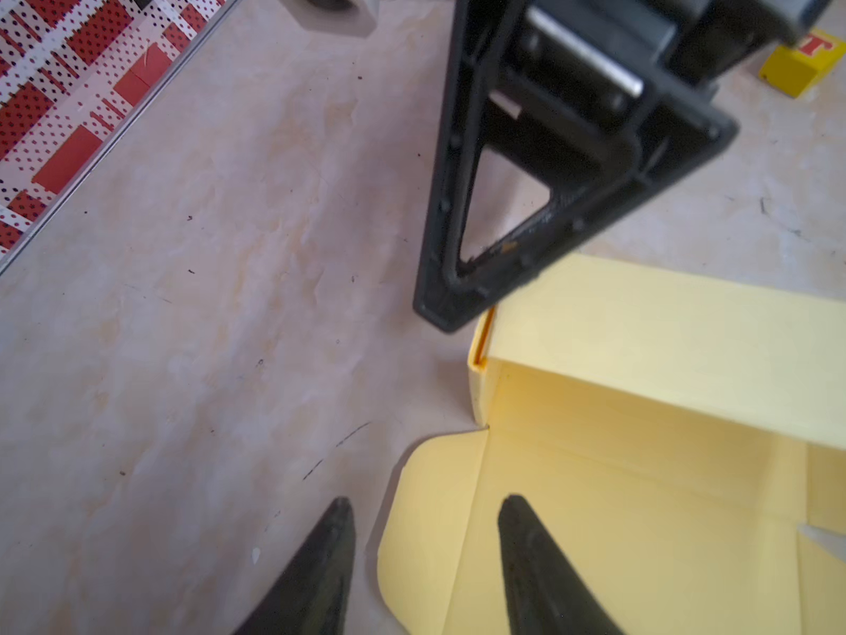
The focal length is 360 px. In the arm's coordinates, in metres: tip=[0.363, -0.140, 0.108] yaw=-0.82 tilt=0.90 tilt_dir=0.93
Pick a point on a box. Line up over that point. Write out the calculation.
Box: pixel (742, 369)
Where the gripper would land: (466, 502)
Gap right in the image ≈ 0.090 m
Gap up in the image ≈ 0.035 m
Image right, in the arm's axes = (cos(yaw), sin(yaw)) = (cos(-0.82), sin(-0.82)) = (0.682, -0.731)
Image up, in the arm's axes = (-sin(yaw), cos(yaw)) = (0.731, 0.682)
Move = gap right × image right + gap up × image up = 0.090 × (0.682, -0.731) + 0.035 × (0.731, 0.682) = (0.087, -0.042) m
New position = tip + move = (0.363, -0.140) + (0.087, -0.042) = (0.450, -0.182) m
Length of the move = √(0.087² + (-0.042)²) = 0.097 m
Lined up before the move (within 0.02 m)? 0.097 ≥ 0.02, so no
